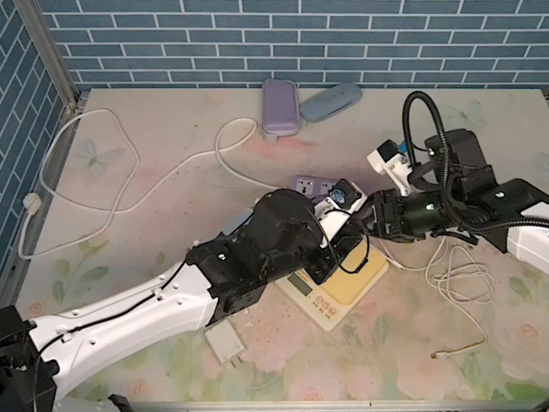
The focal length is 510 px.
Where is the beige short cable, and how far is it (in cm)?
(478, 344), 85.6 cm
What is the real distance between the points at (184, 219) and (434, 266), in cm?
48.5
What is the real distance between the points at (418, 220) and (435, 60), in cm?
60.1
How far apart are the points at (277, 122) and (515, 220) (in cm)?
64.8
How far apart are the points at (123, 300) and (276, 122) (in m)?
0.680
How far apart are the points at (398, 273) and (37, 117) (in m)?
0.836
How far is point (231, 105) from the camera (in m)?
1.224
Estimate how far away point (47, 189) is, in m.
1.071
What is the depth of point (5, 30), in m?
1.006
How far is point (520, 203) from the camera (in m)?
0.594
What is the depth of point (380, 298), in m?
0.915
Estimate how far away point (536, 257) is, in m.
0.563
